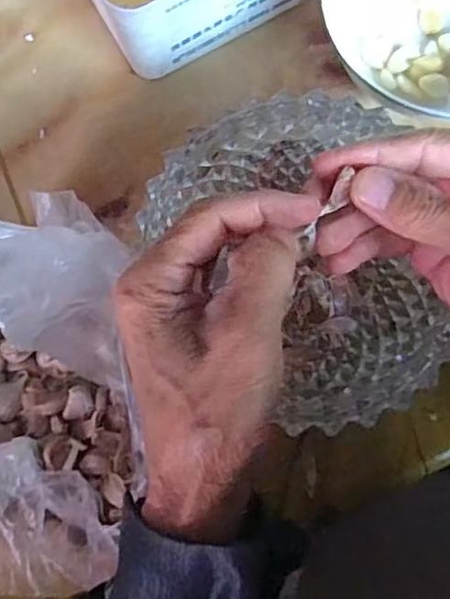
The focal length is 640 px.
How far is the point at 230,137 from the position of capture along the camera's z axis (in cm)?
37.7

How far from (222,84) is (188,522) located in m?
0.265

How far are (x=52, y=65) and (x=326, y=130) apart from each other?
182mm

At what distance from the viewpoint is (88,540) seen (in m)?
0.335

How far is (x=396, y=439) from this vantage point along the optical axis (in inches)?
15.02

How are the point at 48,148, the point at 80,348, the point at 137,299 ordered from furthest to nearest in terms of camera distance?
1. the point at 48,148
2. the point at 80,348
3. the point at 137,299

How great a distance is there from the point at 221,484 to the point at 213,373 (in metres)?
0.042

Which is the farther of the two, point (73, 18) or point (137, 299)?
point (73, 18)

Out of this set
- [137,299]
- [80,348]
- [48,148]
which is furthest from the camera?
[48,148]

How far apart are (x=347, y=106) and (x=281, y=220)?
0.424ft

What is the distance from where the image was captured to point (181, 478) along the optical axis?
0.251m

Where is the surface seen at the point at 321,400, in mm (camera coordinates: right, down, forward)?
(52, 53, 360)

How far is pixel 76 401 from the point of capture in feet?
1.198

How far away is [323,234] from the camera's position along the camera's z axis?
10.86 inches

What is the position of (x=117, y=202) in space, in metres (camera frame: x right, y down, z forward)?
(-0.066, -0.061, 0.389)

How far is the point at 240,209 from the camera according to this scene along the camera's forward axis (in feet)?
0.859

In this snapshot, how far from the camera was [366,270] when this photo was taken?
377 mm

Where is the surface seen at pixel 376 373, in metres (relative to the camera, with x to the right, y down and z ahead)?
(0.084, 0.039, 0.363)

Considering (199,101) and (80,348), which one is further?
(199,101)

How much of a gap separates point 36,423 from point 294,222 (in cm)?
19.2

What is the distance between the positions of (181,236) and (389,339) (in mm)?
164

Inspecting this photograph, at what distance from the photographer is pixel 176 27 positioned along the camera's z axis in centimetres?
34.4
